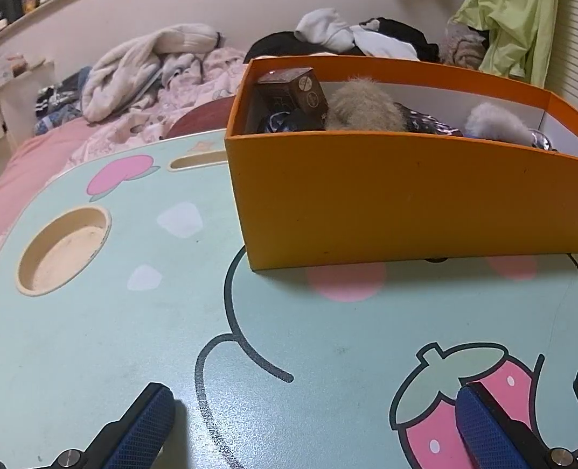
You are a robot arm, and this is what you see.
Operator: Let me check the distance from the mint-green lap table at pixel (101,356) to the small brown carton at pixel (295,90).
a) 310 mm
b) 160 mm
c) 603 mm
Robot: b) 160 mm
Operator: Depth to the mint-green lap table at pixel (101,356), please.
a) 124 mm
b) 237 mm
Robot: a) 124 mm
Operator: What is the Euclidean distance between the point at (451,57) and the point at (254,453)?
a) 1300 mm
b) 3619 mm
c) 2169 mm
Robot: a) 1300 mm
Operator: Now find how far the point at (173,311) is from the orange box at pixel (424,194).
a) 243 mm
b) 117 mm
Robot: b) 117 mm
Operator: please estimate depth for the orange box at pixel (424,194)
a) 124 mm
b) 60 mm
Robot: a) 124 mm
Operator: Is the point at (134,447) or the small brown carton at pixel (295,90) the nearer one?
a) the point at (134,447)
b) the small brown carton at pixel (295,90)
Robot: a) the point at (134,447)
